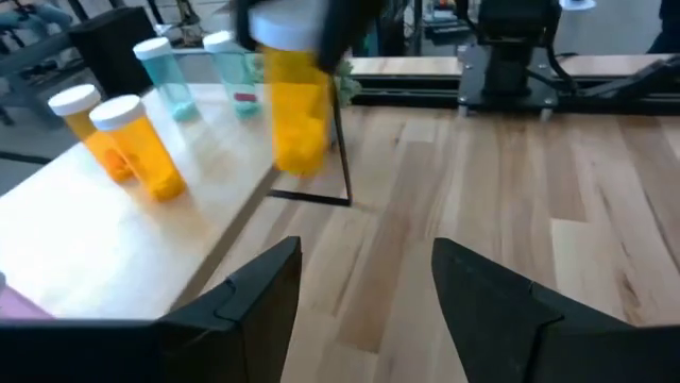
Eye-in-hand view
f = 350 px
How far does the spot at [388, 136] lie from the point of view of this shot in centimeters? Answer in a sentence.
The depth of the spot at [388, 136] is 48.6cm.
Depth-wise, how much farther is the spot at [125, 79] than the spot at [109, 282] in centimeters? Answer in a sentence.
From the viewpoint, the spot at [125, 79] is farther than the spot at [109, 282] by approximately 265.8cm.
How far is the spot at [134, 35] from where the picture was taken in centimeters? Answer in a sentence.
The camera is separated from the spot at [134, 35] by 285.3cm.
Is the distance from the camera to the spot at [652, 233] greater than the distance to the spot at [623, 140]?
No
